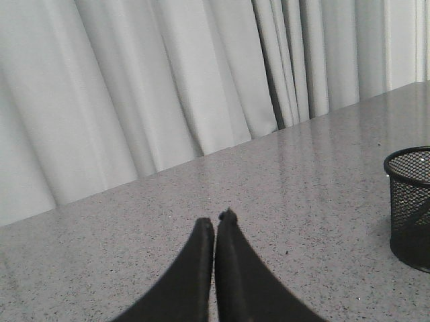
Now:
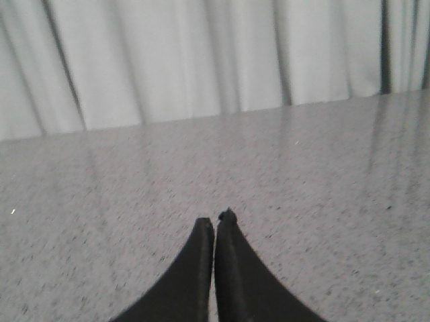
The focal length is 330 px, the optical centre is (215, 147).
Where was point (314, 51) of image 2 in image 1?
[212, 106]
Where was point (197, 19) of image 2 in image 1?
[95, 98]
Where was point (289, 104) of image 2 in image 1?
[201, 155]
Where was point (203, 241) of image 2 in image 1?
on the gripper
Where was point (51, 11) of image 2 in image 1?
out of view
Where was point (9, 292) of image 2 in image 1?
out of view
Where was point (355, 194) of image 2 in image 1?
[263, 243]
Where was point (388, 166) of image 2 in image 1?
[288, 206]
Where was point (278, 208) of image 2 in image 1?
hidden
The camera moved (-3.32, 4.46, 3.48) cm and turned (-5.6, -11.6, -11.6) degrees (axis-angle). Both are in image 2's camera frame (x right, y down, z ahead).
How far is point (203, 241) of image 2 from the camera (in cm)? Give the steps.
Same point in image 1: it moves with the camera, so can't triangulate
Depth by eye ≈ 9.4 cm
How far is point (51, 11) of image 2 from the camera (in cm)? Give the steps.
Same point in image 1: out of view, so can't triangulate
Depth by eye ≈ 51.8 cm
